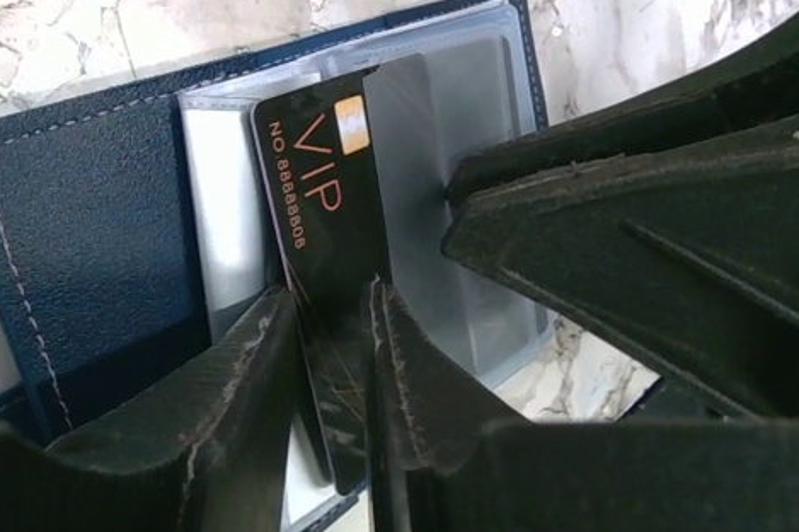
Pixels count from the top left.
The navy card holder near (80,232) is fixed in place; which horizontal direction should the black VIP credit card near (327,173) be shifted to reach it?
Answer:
left
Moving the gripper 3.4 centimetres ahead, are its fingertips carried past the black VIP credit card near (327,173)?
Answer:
Yes.
